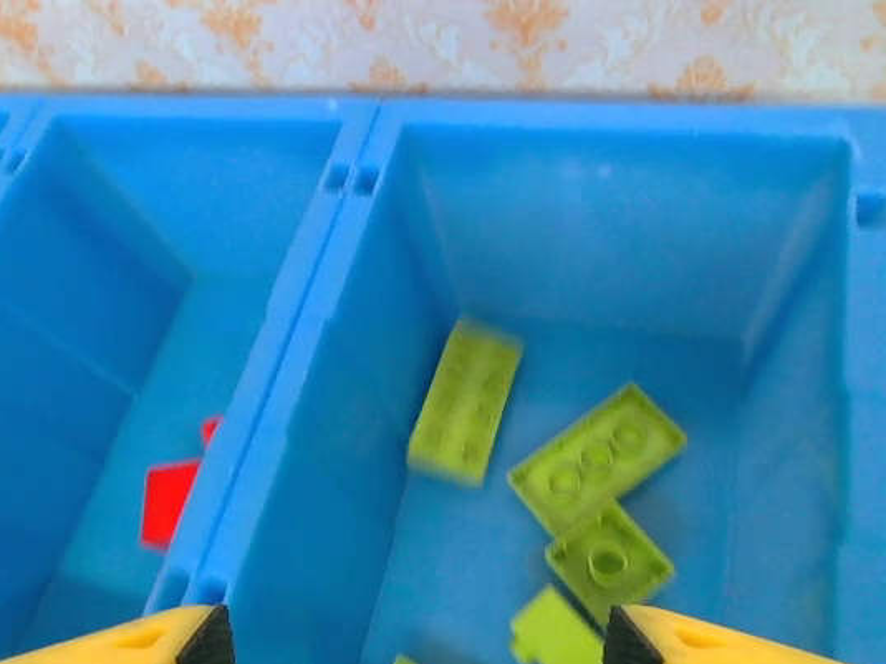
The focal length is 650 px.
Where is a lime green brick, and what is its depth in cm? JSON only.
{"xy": [625, 439], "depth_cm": 25.3}
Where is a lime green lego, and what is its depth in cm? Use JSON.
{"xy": [451, 442], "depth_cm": 26.3}
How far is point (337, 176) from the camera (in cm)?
21.5
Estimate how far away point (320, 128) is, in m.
0.228
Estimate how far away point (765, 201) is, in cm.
20.1
